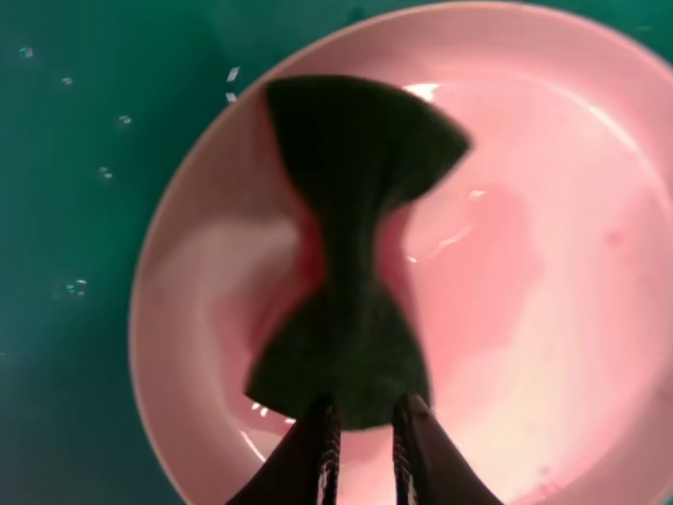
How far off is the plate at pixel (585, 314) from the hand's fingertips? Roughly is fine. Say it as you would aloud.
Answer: ninety-eight millimetres
